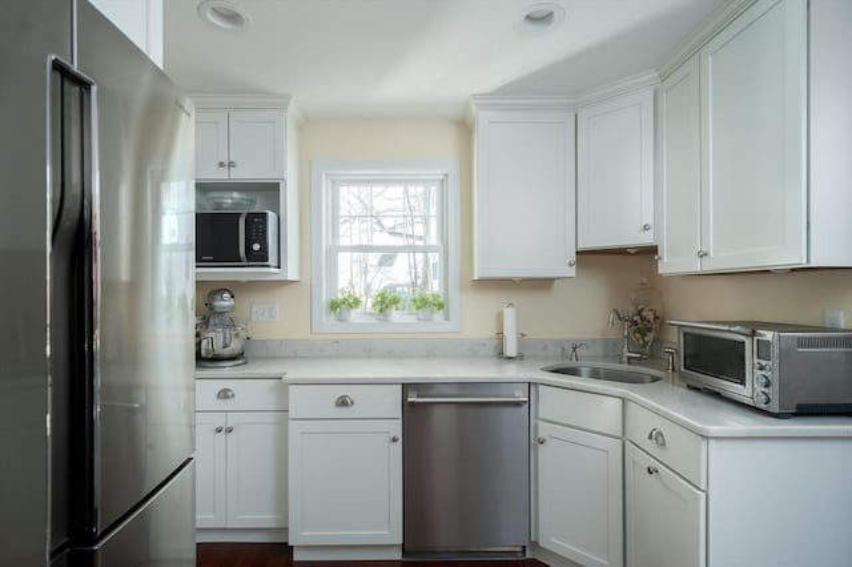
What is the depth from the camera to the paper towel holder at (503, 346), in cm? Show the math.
Opposite edges: (496, 355), (524, 355)
Actual span parallel to the image plane: about 17.3 cm
Apparent span = 524 - 496 = 28 px
Focal length: about 440 px
Depth = focal length * actual span / apparent span = 440 * 17.3 / 28 = 271.9 cm
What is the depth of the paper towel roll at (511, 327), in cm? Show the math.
Opposite edges: (509, 303), (510, 358)
Actual span parallel to the image plane: about 32.0 cm
Apparent span = sqrt((510 - 509)^2 + (358 - 303)^2) = 55 px
Depth = focal length * actual span / apparent span = 440 * 32.0 / 55 = 256.0 cm
